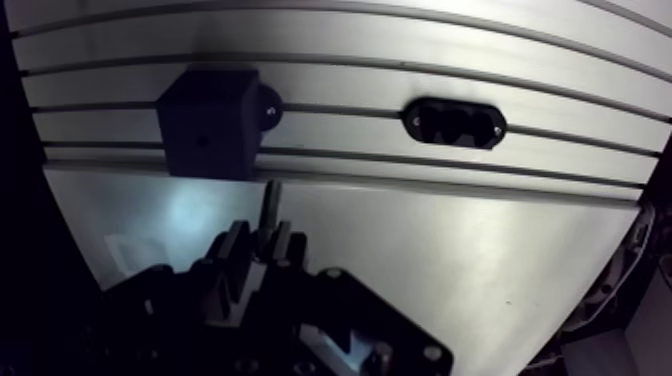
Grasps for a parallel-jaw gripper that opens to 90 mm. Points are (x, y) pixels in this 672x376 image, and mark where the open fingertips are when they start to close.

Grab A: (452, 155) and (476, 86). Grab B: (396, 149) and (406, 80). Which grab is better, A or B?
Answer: A

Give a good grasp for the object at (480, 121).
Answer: [[445, 152], [466, 90]]

